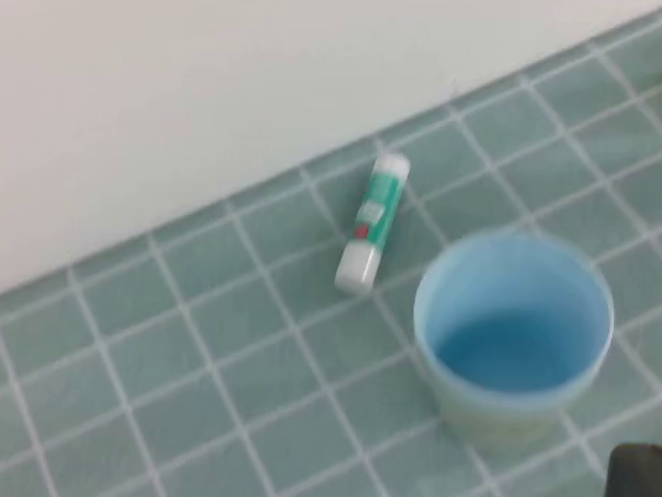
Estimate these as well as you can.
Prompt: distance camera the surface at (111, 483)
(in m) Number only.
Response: 0.442

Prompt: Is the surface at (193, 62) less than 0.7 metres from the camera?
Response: yes

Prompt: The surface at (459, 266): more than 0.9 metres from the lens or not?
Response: no

